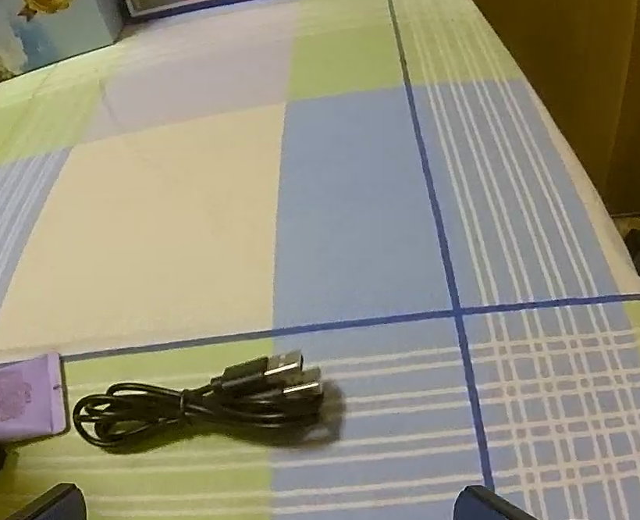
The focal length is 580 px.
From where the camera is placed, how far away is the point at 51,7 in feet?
1.404

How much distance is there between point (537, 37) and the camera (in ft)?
1.998

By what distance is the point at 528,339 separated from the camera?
0.709ft

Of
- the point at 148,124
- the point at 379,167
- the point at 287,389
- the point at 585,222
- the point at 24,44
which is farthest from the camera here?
the point at 24,44

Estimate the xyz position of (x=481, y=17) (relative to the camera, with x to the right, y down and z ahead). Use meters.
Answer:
(0.123, -0.185, 0.402)

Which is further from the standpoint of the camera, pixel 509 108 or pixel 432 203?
pixel 509 108

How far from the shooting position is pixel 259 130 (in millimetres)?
333

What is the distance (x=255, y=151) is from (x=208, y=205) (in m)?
0.046

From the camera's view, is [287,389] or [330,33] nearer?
[287,389]

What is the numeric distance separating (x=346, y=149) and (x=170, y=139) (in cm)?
11.0

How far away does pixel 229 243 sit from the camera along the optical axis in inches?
10.76

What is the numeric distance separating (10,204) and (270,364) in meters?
0.230

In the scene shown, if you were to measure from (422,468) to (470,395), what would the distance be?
3.3 cm

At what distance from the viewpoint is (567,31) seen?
0.603m

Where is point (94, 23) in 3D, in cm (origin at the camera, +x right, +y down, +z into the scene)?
(-18.6, -20.9, 44.7)

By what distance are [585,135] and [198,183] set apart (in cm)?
59.2

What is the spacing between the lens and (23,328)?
257mm

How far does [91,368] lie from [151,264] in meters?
0.060

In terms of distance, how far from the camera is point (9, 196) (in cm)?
33.5

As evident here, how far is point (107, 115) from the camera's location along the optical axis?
378 mm

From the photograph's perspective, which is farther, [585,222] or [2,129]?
[2,129]

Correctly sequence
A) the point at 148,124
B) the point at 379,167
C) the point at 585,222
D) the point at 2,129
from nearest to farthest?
the point at 585,222 → the point at 379,167 → the point at 148,124 → the point at 2,129

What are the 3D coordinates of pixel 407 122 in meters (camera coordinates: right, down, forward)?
(0.049, -0.077, 0.318)
